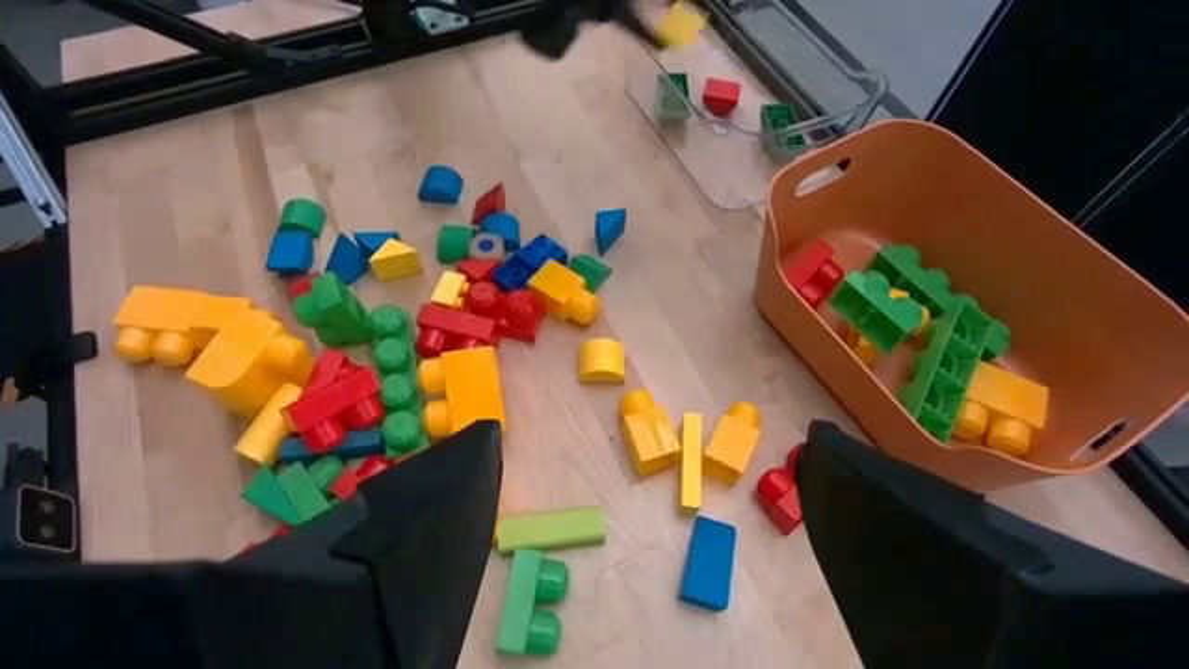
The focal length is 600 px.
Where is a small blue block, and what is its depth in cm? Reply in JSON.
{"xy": [439, 188], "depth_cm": 57.5}
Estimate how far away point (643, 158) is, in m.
0.625
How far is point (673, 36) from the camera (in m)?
0.487
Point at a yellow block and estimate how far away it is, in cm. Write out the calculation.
Location: (736, 433)
Opposite edges: (715, 478), (752, 405)
Span in the image = √((752 - 715)² + (478 - 405)²) = 82 px
Actual span ≈ 6.2 cm
Distance from the camera = focal length × actual span / span in the image = 600 × 6.2 / 82 = 45.4 cm
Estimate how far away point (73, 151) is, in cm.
61.8
